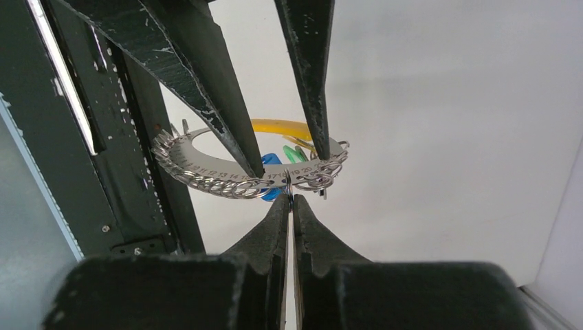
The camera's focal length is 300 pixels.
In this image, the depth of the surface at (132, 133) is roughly 14.3 inches.
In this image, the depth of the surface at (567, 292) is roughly 24.8 inches.
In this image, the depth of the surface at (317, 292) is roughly 1.7 inches.
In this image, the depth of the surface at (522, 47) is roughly 17.4 inches.
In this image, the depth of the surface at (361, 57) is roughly 15.4 inches.
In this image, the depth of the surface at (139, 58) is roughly 3.4 inches.
